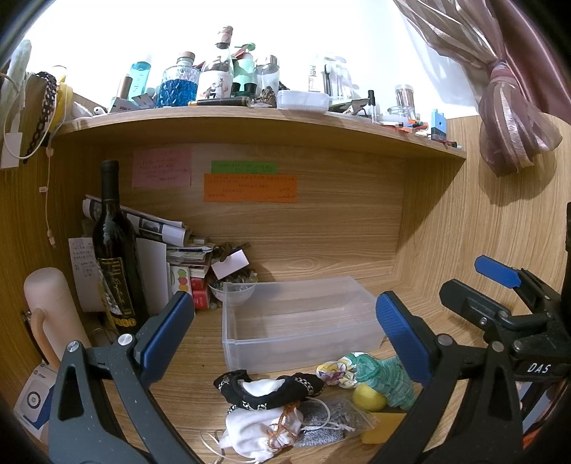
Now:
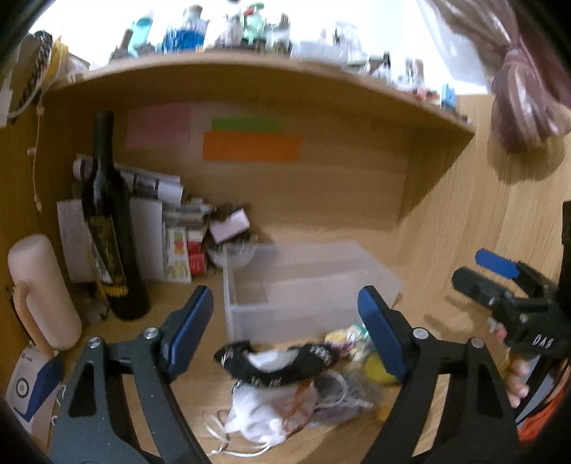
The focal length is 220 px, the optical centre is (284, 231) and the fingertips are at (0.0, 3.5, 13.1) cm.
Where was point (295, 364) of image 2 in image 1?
[281, 391]
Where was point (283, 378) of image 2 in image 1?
[269, 402]
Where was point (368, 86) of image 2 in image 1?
[351, 127]
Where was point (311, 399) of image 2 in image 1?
[296, 421]
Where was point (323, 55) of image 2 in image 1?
[306, 103]
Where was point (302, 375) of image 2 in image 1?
[287, 400]
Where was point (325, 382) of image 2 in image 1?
[312, 407]
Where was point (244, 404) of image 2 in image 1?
[235, 423]
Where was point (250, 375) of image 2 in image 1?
[241, 399]
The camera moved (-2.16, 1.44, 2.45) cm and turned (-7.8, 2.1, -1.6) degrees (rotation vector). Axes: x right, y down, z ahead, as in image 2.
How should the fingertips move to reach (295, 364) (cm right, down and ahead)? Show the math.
Same point in image 1: (281, 391)
Lens distortion: too large to triangulate
Depth by eye ≈ 15.0 cm
Right of the camera ≈ 0.9 cm
Down from the camera ≈ 10.5 cm
From the fingertips = (right, down, depth) - fingertips = (0.9, 10.5, 15.0) - (0.0, 3.5, 13.1) = (0.9, 7.0, 1.9) cm
Is that point where the fingertips would close? no
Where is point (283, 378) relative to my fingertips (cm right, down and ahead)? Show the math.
Same point in image 1: (269, 402)
Lens distortion: too large to triangulate
Depth by eye ≈ 14.1 cm
Right of the camera ≈ -0.1 cm
Down from the camera ≈ 11.2 cm
From the fingertips = (right, down, depth) - fingertips = (-0.1, 11.2, 14.1) - (0.0, 3.5, 13.1) = (-0.1, 7.7, 1.0) cm
Is that point where the fingertips would close? no
